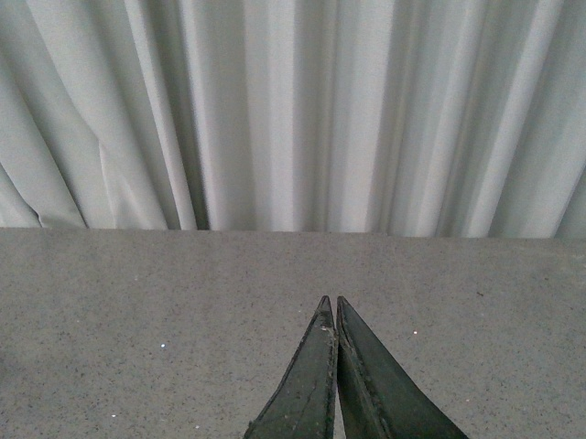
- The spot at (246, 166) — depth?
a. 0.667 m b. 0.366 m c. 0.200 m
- a. 0.667 m
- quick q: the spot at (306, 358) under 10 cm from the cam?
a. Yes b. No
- a. Yes
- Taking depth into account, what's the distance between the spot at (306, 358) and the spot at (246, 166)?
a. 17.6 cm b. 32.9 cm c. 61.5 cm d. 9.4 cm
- c. 61.5 cm
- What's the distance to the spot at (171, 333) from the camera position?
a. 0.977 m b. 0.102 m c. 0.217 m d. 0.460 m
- d. 0.460 m
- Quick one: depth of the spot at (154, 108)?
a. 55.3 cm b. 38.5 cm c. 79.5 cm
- a. 55.3 cm
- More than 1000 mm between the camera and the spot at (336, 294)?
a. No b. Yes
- a. No
